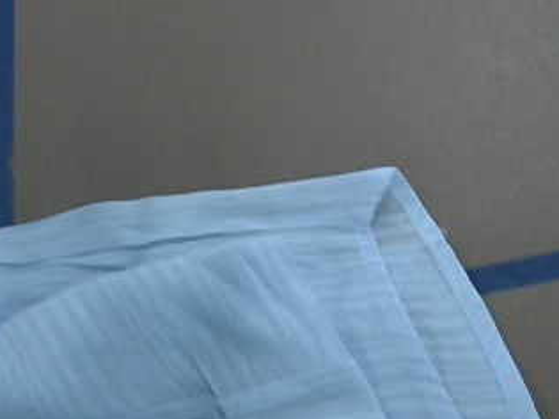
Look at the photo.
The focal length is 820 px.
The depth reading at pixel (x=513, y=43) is 0.308 m.
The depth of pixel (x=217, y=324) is 0.283 m.
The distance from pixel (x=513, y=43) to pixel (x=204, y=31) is 0.125 m.
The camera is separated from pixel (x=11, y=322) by 0.300 m.
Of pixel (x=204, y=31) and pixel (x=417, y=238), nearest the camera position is pixel (x=417, y=238).
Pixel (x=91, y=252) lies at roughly 0.306 m from the camera.
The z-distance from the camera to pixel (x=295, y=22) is 0.332 m.
